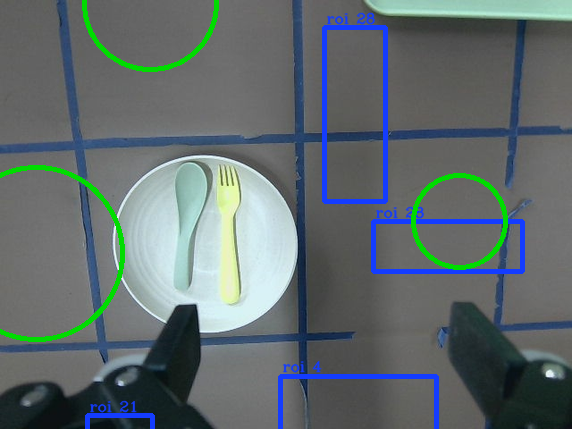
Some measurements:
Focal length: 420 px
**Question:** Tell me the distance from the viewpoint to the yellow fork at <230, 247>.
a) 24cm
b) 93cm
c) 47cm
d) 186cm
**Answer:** c

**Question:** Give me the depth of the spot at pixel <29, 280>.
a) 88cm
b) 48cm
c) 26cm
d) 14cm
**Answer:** b

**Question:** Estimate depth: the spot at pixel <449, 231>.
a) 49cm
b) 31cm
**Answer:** a

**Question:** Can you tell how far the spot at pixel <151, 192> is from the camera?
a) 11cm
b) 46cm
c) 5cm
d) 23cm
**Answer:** b

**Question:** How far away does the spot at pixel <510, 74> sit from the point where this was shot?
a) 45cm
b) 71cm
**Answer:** a

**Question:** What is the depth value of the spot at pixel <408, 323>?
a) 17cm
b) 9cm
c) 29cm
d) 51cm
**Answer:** d

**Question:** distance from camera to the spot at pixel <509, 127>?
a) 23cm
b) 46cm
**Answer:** b

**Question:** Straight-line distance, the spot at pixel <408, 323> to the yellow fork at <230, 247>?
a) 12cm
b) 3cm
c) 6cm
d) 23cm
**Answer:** d

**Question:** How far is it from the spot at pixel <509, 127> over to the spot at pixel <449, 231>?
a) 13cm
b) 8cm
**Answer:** a

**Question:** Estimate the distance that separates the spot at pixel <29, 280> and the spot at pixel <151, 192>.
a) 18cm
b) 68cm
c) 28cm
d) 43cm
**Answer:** a

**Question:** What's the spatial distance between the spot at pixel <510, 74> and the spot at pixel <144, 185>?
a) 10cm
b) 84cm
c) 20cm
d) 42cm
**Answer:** d

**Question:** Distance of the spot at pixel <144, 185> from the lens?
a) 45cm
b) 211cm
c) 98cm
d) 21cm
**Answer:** a

